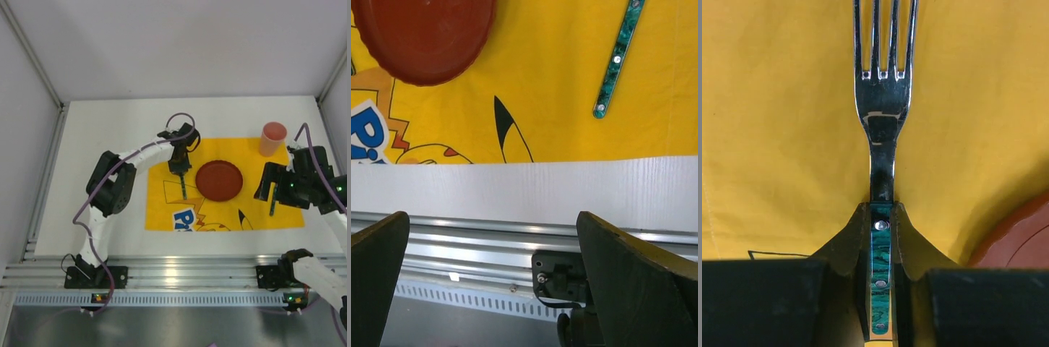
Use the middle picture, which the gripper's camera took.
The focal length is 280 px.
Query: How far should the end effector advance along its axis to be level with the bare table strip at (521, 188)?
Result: Something like 13.2 cm.
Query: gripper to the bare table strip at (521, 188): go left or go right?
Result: The answer is right.
